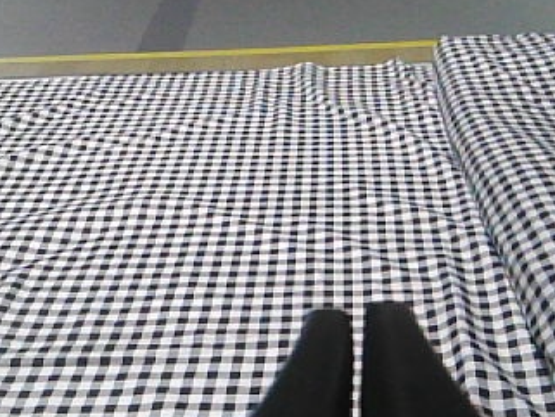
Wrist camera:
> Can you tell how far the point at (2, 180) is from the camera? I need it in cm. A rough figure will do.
Approx. 119 centimeters.
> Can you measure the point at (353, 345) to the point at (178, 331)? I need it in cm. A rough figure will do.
Approx. 78 centimeters.
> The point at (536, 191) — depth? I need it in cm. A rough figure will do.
Approx. 91 centimeters.
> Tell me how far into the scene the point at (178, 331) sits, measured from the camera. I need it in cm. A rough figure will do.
Approx. 87 centimeters.
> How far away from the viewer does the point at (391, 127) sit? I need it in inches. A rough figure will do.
Approx. 48 inches.
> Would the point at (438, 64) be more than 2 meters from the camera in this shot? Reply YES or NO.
NO.
